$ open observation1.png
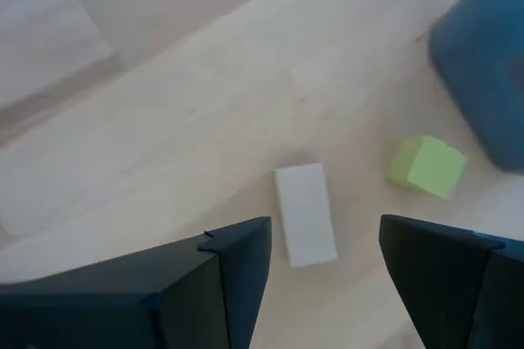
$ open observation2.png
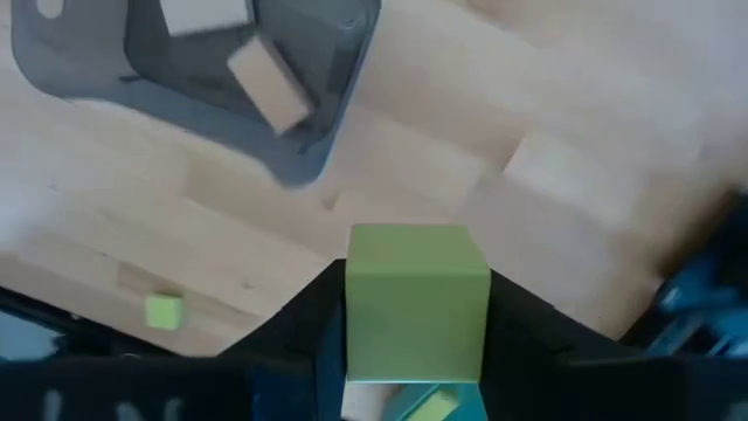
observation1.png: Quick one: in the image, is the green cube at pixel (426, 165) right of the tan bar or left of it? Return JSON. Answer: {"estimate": "right"}
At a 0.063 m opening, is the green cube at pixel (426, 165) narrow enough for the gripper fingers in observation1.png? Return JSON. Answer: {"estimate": true}
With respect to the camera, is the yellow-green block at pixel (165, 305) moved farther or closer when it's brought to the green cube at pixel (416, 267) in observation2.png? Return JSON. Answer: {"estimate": "closer"}
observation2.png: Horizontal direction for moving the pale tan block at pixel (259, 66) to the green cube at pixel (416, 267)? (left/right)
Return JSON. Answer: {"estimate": "right"}
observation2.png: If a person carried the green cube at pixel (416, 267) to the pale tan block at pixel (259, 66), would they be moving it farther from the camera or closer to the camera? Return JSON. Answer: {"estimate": "farther"}
